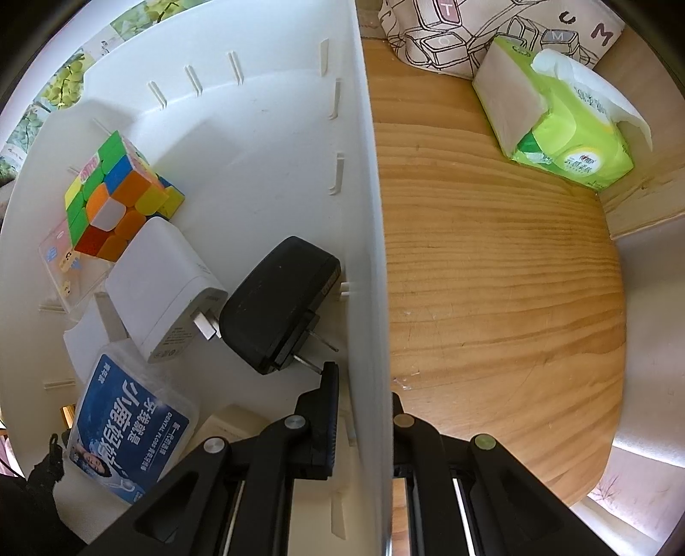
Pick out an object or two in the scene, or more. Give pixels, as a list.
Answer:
- black plug adapter (281, 312)
- cloth bag (471, 34)
- blue-labelled box (128, 436)
- clear card case (58, 265)
- white storage bin (364, 213)
- white power adapter (165, 291)

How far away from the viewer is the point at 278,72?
147 mm
